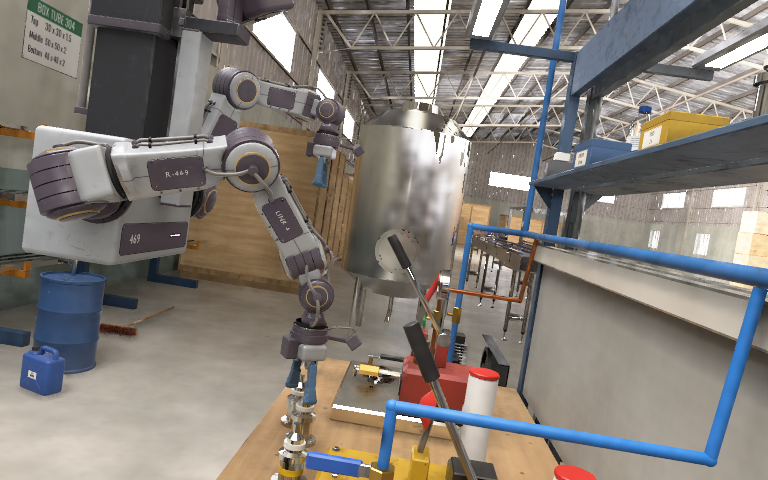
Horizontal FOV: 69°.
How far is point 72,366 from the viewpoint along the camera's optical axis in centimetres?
369.2

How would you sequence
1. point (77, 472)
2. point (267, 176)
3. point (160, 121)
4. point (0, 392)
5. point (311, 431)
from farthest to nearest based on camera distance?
point (0, 392) > point (77, 472) > point (311, 431) > point (160, 121) > point (267, 176)

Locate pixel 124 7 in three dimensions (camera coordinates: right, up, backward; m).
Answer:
(-0.448, 0.401, -0.967)

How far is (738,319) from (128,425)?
316.2 centimetres

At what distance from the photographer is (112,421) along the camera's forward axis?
10.158 feet

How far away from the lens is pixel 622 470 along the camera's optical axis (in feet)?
3.23

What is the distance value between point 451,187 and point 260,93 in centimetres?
440.8

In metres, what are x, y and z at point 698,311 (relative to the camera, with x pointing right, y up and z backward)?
(0.425, -0.097, -0.757)

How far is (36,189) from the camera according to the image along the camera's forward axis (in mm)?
786

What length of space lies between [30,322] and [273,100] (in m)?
4.45

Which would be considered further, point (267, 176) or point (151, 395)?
point (151, 395)

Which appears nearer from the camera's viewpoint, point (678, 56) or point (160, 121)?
point (160, 121)

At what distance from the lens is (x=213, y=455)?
2883mm

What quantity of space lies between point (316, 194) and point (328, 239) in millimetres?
1858

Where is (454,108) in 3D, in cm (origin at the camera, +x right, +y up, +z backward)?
(377.7, 704.6, -3002.1)

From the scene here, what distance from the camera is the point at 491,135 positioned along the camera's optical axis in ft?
131.03

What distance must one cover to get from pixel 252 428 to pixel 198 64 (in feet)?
8.91

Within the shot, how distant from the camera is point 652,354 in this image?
939 mm

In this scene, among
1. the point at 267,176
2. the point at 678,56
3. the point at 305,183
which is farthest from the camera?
the point at 678,56

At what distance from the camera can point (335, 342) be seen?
557.6 cm

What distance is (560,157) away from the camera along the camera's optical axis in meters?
1.60

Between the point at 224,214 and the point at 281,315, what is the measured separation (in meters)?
2.17

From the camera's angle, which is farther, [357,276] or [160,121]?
[357,276]
